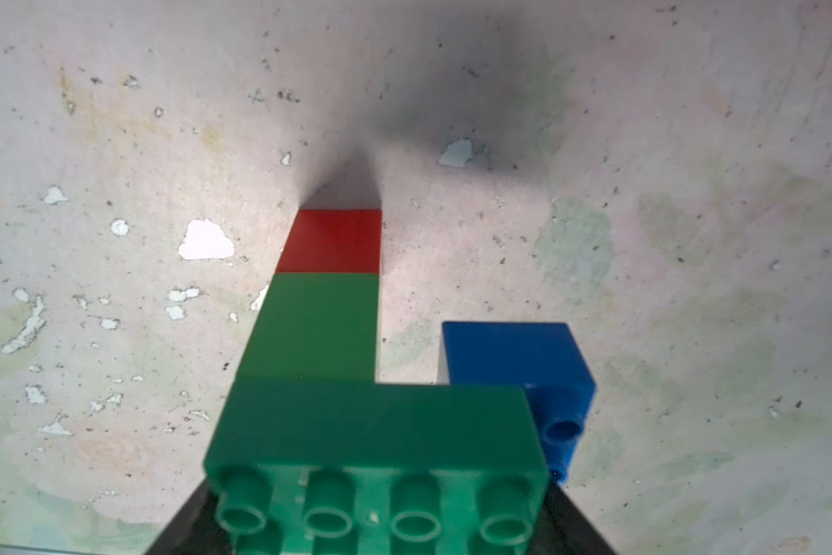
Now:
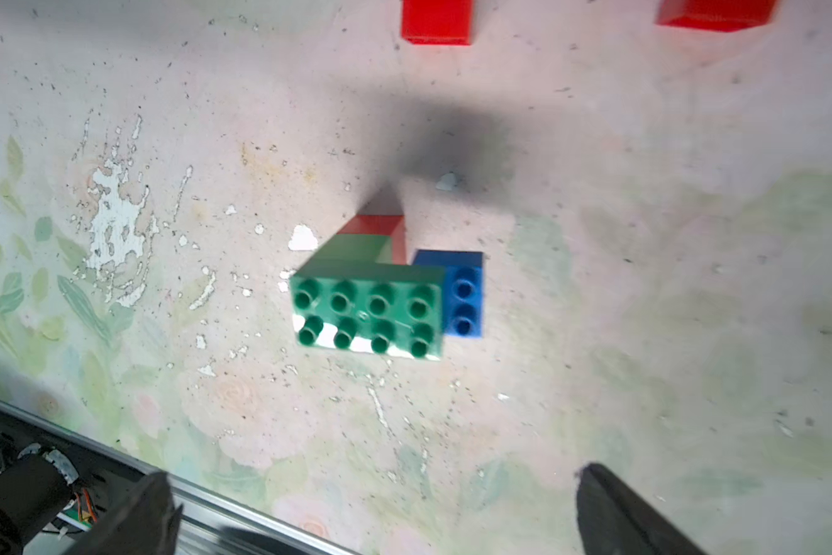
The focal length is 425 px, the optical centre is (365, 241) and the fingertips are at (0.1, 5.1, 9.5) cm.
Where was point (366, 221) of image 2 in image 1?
[323, 221]
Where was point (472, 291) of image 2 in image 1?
[576, 427]
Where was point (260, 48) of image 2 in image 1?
out of view
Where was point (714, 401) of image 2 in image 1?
[720, 396]
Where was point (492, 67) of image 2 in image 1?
out of view
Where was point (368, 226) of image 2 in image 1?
[328, 232]
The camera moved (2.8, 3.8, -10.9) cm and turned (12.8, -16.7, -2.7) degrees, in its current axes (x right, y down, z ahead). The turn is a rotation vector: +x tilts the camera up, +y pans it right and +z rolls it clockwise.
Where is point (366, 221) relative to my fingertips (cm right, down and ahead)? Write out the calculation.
Match in image 1: (323, 221)
Lens distortion: small
With the camera's turn undone = (323, 221) rotated by (-12.8, 16.7, 2.7) degrees = (448, 319)
Parallax in y = 319 - 221 = 98 px
Pixels from centre = 319 - 241 = 78 px
Depth = (focal length * move down - pixels from centre * move ahead) / parallax = (425 * 3.8 - 78 * (-10.9)) / 98 = (1615 - (-850.2)) / 98 = 2465.2 / 98 = 25.2 cm
Right of the camera = (x - centre x) * depth / focal length = (366 - 365) * 25.2 / 425 = 0.1 cm
Down from the camera = (y - centre y) * depth / focal length = (221 - 241) * 25.2 / 425 = -1.2 cm
Offset = (right, down, depth) - fingertips = (0.1, -1.2, 25.2) - (0.1, 5.1, 9.5) = (0.0, -6.3, 15.7) cm
Between the fingers? no
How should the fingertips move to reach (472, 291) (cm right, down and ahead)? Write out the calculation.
Match in image 1: (576, 427)
Lens distortion: small
With the camera's turn undone = (576, 427) rotated by (-12.8, 16.7, 2.7) degrees = (804, 643)
Parallax in y = 643 - 291 = 352 px
Pixels from centre = 643 - 241 = 402 px
Depth = (focal length * move down - pixels from centre * move ahead) / parallax = (425 * 3.8 - 402 * (-10.9)) / 352 = (1615 - (-4381.8)) / 352 = 5996.8 / 352 = 17.0 cm
Right of the camera = (x - centre x) * depth / focal length = (472 - 365) * 17.0 / 425 = 4.3 cm
Down from the camera = (y - centre y) * depth / focal length = (291 - 241) * 17.0 / 425 = 2.0 cm
Offset = (right, down, depth) - fingertips = (4.3, 2.0, 17.0) - (0.1, 5.1, 9.5) = (4.2, -3.1, 7.5) cm
Between the fingers? no
